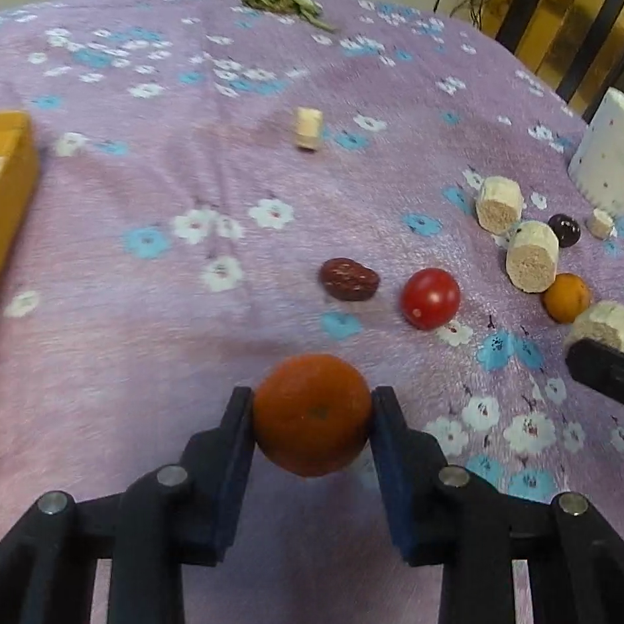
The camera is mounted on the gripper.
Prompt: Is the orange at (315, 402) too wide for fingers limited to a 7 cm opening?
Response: No

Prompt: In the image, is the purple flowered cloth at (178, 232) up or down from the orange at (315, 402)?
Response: Up

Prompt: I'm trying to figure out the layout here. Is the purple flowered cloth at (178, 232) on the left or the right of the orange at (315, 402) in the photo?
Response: Left

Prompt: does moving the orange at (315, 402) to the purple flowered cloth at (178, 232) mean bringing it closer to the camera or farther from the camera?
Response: Farther

